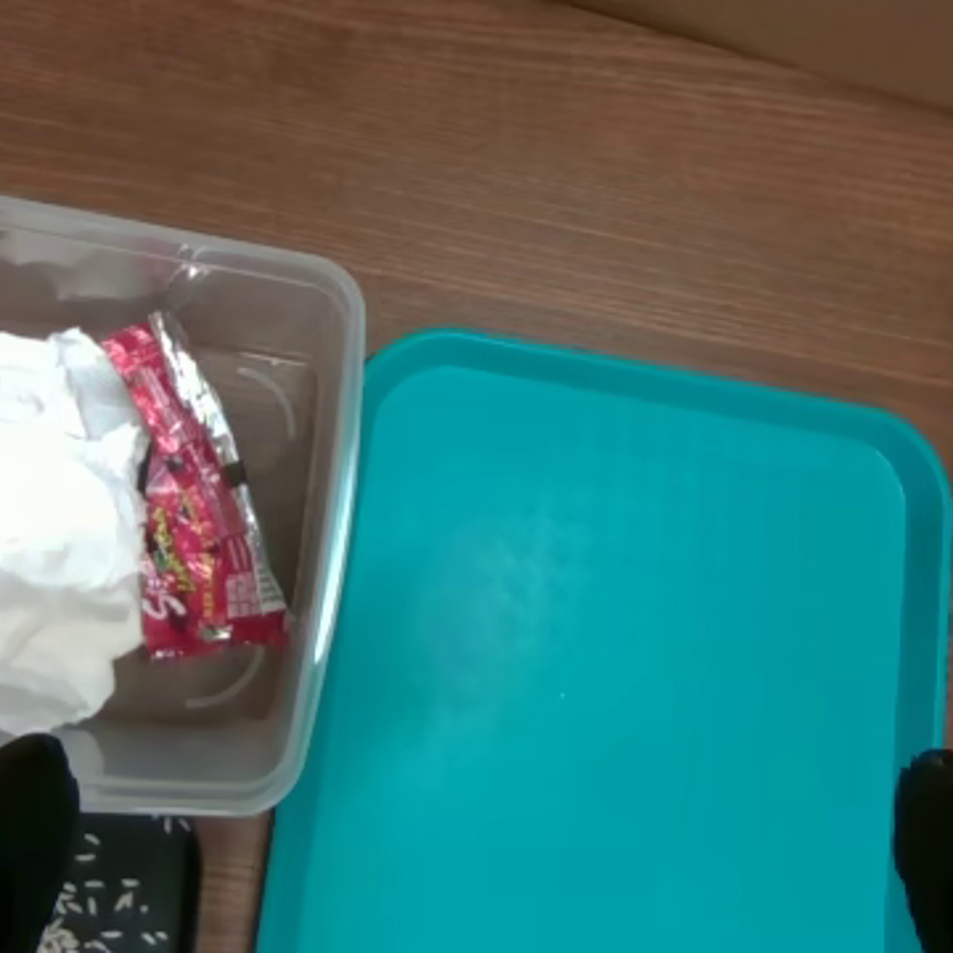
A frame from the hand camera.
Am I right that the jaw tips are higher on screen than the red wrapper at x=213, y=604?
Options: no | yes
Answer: no
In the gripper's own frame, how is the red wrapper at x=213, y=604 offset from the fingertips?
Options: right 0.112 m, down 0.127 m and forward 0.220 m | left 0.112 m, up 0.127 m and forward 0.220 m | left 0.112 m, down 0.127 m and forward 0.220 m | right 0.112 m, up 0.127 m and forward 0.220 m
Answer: left 0.112 m, down 0.127 m and forward 0.220 m
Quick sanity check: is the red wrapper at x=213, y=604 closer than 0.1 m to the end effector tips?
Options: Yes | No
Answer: No
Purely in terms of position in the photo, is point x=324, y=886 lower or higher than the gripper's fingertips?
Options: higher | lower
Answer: lower
